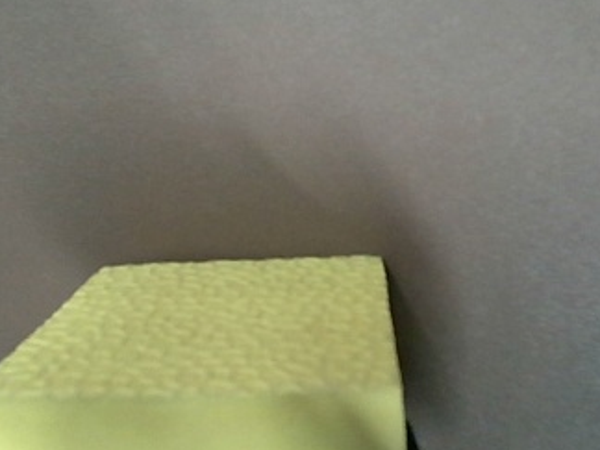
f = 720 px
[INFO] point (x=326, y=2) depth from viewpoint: 136 millimeters
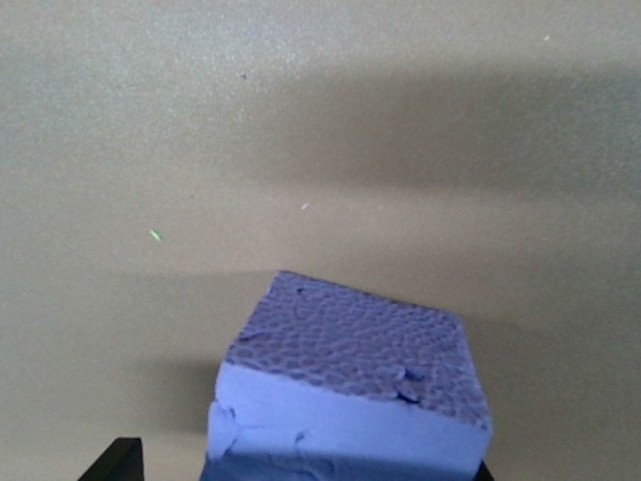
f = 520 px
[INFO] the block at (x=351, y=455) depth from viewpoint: 110 millimeters
